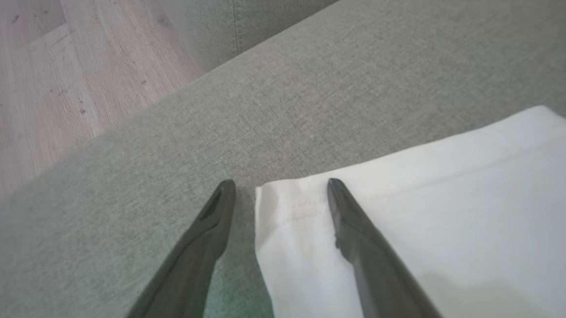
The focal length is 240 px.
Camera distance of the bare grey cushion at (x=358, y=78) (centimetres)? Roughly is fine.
12cm
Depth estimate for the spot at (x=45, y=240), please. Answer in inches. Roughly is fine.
4in
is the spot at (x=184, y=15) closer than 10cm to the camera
No
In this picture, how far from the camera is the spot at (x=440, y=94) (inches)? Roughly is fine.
4in
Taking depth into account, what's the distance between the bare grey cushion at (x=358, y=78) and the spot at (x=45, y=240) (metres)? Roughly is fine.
0.16m
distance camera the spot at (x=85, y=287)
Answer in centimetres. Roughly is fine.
9cm
